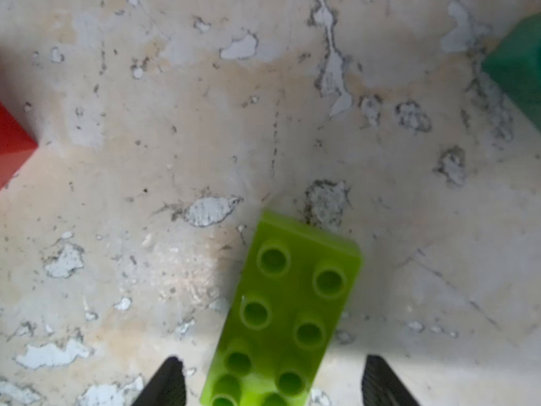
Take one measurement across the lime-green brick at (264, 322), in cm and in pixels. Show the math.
True size ≈ 2.8 cm
Edge pixels: (230, 310), (327, 345)
Size in the image = √((327 − 230)² + (345 − 310)²) = 103 px
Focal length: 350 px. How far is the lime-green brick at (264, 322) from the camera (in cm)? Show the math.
Depth = focal length × true size ÷ size in the image = 350 × 2.8 ÷ 103 = 9.5 cm
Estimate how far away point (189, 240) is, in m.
0.11
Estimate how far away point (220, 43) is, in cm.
9.7
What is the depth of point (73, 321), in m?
0.12
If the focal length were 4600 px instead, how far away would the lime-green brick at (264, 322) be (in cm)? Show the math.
Depth = focal length × true size ÷ size in the image = 4600 × 2.8 ÷ 103 = 125.0 cm
